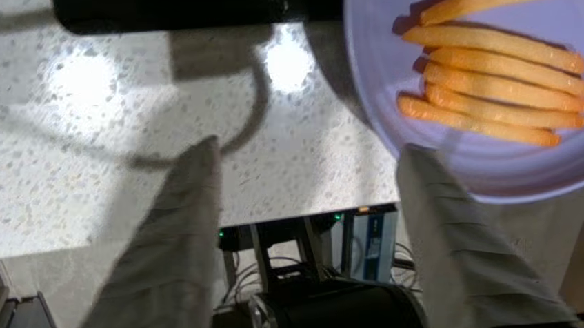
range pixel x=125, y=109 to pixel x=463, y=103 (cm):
15
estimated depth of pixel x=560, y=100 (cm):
22
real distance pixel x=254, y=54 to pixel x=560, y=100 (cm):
15
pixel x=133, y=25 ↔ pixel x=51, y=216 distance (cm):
10
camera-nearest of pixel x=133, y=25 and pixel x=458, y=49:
pixel x=133, y=25
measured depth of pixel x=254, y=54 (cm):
20
